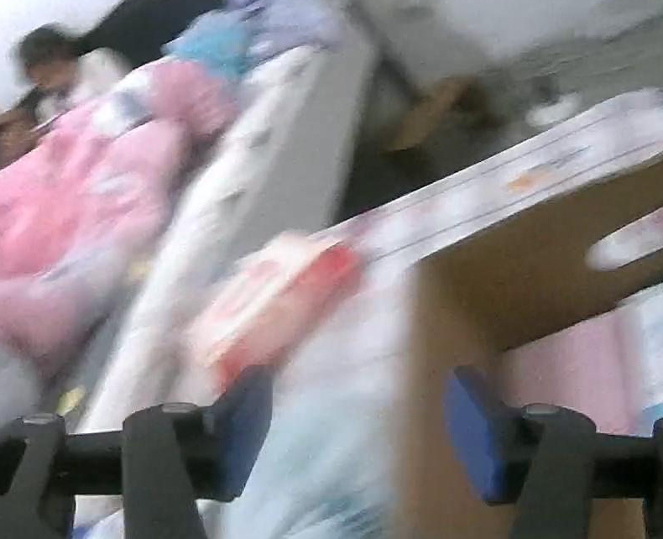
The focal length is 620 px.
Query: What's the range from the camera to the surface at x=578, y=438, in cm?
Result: 8.1 cm.
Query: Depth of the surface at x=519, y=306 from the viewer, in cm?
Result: 39.0 cm.
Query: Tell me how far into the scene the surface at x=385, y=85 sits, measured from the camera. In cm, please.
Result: 199.7 cm.
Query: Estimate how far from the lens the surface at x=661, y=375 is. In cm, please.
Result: 32.0 cm.
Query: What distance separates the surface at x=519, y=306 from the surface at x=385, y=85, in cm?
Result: 172.7 cm.
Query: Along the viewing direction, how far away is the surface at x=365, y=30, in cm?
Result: 191.1 cm.
